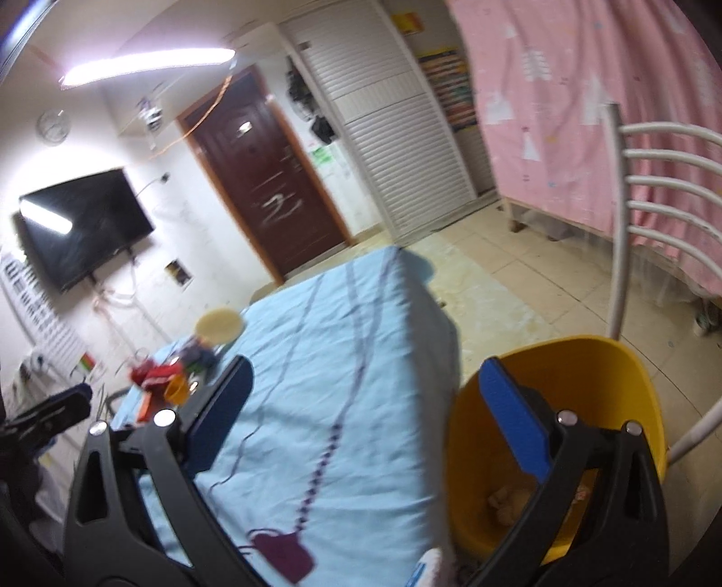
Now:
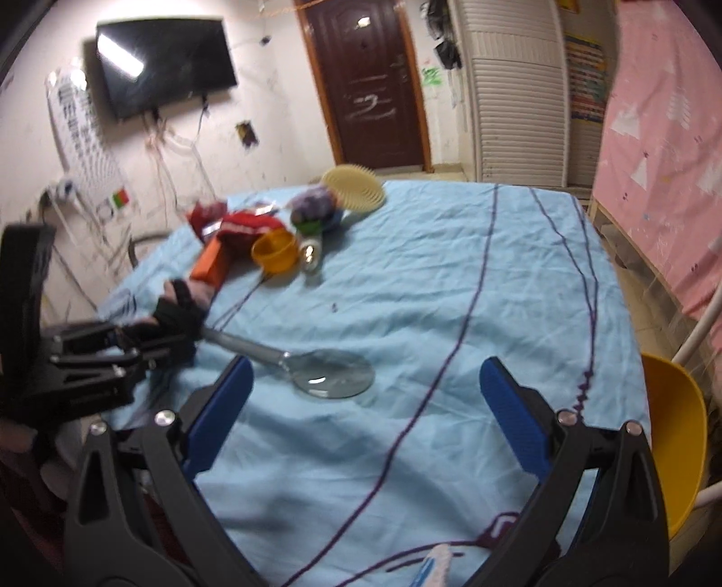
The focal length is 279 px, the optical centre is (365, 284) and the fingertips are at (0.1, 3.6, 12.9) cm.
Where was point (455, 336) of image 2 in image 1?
[257, 422]
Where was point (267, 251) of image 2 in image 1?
[174, 392]
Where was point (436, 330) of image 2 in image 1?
[247, 421]
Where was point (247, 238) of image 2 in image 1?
[162, 386]
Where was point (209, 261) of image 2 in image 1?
[144, 408]
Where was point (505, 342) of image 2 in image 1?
[282, 418]
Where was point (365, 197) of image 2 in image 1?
[227, 331]
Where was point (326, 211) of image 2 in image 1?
[198, 355]
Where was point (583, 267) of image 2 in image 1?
[365, 327]
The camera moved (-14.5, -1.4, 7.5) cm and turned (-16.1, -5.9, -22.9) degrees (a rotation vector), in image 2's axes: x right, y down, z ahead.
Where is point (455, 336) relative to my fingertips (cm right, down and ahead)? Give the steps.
Match in image 1: (257, 422)
Lens distortion: too large to triangulate
Estimated depth ≈ 14.8 cm
Right of the camera ≈ 5.0 cm
Down from the camera ≈ 2.9 cm
From the fingertips = (right, down, depth) - fingertips = (5.0, 2.9, 14.8) - (0.1, 3.6, 12.9) = (4.9, -0.7, 1.9) cm
Would closing now pinch that exact spot? no
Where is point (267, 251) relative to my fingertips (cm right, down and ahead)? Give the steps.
Match in image 1: (174, 392)
Lens distortion: too large to triangulate
Estimated depth ≈ 23.8 cm
Right of the camera ≈ -8.8 cm
Down from the camera ≈ -3.0 cm
From the fingertips = (right, down, depth) - fingertips = (-8.8, -3.0, 23.8) - (0.1, 3.6, 12.9) = (-8.9, -6.6, 10.9) cm
Would closing now pinch that exact spot? no
